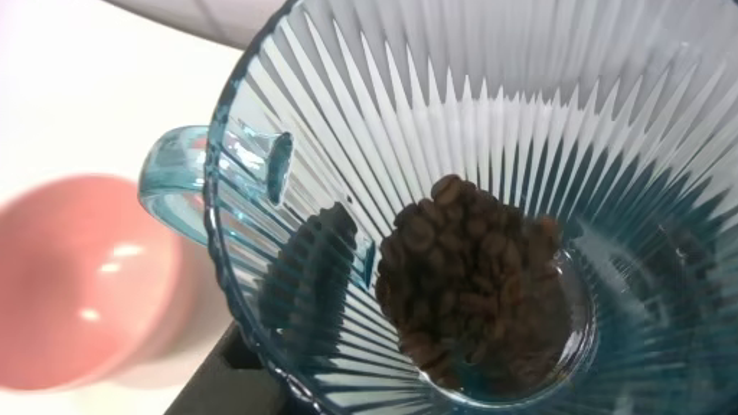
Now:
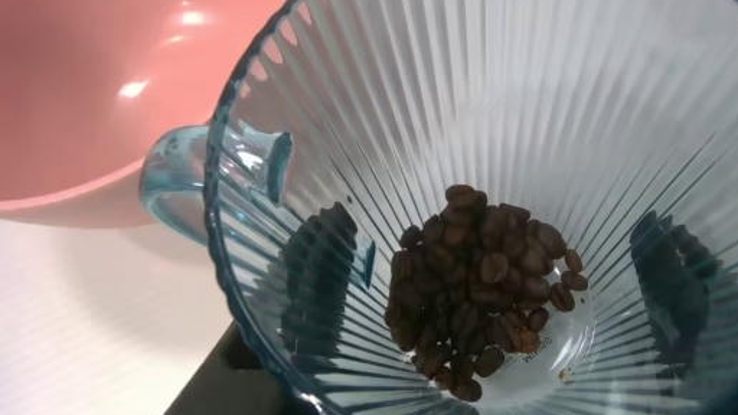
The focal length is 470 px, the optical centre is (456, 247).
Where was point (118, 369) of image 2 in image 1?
out of view
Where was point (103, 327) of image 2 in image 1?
out of view
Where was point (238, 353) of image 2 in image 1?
on the gripper
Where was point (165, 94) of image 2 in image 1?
[122, 286]
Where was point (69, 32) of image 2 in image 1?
[66, 261]
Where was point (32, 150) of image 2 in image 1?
[50, 336]
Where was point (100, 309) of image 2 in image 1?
out of view
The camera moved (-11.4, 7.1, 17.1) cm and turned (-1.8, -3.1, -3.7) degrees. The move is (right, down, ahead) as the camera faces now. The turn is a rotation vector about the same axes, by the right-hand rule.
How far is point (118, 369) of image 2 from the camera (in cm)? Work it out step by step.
Same point in image 1: out of view, so can't triangulate
Depth ≈ 17.9 cm
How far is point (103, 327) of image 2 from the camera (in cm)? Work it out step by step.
Same point in image 1: out of view, so can't triangulate
Depth ≈ 18.4 cm
